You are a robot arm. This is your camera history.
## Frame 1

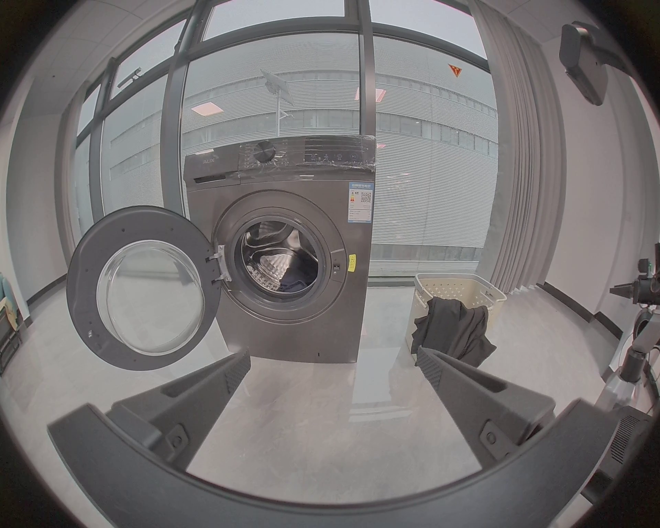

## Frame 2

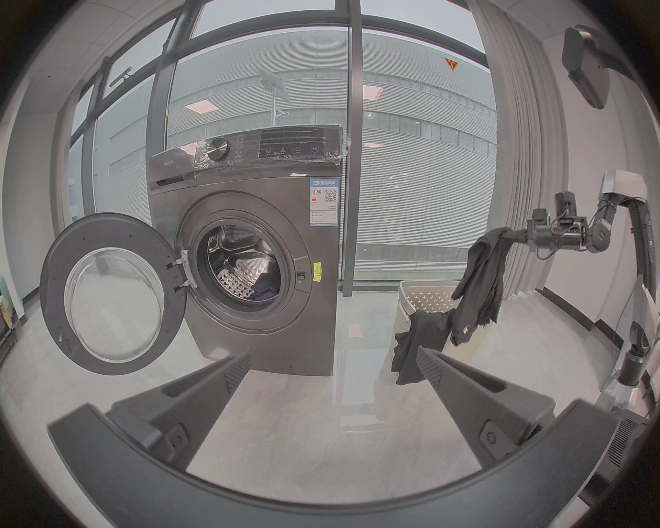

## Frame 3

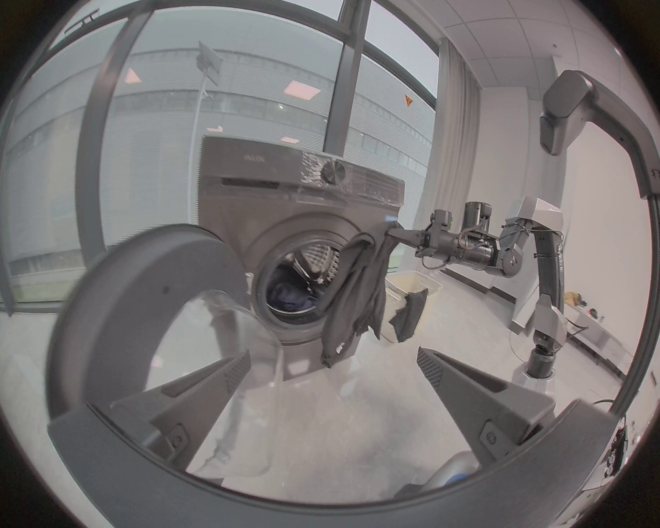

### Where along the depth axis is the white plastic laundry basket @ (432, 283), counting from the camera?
1094 millimeters.

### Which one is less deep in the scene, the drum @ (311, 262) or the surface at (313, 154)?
The surface at (313, 154).

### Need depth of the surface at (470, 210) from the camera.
287 millimeters.

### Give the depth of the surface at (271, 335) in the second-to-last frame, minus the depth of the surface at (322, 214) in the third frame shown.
106 millimeters.

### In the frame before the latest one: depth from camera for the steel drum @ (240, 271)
780 millimeters.

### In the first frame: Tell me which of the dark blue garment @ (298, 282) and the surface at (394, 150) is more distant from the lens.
The surface at (394, 150).

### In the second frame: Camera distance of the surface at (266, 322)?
543 millimeters.

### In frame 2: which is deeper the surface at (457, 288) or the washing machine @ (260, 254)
The washing machine @ (260, 254).

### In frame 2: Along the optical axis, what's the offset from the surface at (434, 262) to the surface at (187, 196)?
-902 millimeters.

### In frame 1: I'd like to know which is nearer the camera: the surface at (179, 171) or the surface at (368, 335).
The surface at (368, 335).

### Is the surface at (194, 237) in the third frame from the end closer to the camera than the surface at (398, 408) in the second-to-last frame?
Yes.

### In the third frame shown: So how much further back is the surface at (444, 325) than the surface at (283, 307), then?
519 millimeters.

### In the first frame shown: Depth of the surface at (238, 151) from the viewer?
420 millimeters.

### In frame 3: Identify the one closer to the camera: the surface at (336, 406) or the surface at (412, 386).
The surface at (336, 406).

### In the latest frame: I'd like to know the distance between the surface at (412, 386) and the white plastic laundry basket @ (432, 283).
666 millimeters.

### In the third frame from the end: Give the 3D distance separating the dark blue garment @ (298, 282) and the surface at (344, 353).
348 millimeters.

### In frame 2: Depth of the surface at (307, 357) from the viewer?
599 millimeters.

